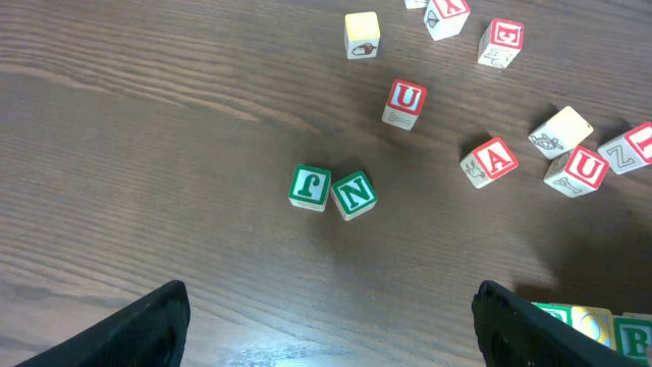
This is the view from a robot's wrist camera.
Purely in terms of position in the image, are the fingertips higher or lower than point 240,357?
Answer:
higher
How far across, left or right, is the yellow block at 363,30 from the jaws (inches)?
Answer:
right by 1.3 inches
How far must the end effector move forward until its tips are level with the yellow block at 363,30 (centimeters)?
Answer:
about 27.3 centimeters
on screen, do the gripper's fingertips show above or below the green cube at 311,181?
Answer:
below
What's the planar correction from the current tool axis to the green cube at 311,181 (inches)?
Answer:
left by 0.5 inches, down by 1.8 inches
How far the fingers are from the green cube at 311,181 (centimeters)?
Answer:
about 18.2 centimeters
